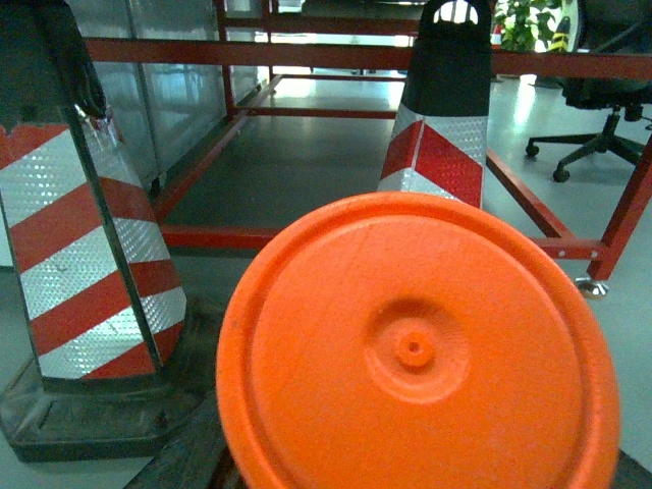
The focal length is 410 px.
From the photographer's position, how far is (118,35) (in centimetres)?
115.9

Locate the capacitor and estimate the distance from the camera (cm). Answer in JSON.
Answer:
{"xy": [419, 346], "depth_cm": 6.5}

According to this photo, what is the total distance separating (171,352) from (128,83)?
36.01 inches

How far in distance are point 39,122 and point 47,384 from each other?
423mm

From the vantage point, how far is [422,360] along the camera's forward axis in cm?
6.5

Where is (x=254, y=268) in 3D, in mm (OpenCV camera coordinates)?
(-13, 2, 66)

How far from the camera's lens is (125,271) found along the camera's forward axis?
59.9cm

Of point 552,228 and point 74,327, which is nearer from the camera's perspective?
point 74,327

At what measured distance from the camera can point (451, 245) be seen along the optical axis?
63 millimetres

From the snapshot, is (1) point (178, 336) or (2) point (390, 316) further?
(1) point (178, 336)

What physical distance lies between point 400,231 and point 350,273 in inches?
0.40

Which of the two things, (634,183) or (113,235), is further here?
(634,183)

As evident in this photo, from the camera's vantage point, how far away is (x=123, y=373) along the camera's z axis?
665 mm

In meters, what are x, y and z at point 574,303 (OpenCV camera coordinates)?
(0.037, 0.008, 0.063)

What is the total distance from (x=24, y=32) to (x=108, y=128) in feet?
0.450

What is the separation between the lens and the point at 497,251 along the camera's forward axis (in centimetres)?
6.3

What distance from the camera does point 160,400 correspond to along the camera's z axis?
68.2 centimetres

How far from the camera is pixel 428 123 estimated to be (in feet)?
1.846
